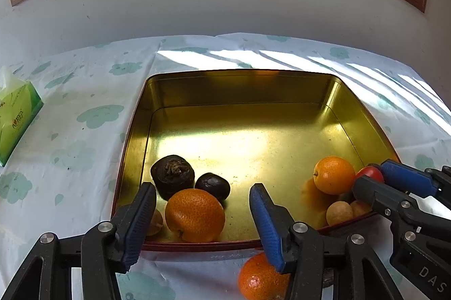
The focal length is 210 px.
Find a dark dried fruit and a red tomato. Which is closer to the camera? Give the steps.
Dark dried fruit: pixel (209, 181), depth: about 15.6 cm
Red tomato: pixel (370, 171), depth: about 12.2 cm
Compare the depths: 12.2 < 15.6
Closer to the camera: red tomato
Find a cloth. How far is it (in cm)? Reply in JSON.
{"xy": [102, 84], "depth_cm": 30.6}
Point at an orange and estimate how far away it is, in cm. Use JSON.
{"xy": [194, 213], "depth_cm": 12.2}
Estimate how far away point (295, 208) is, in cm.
15.6
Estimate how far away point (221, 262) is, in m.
0.131
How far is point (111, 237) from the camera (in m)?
0.070
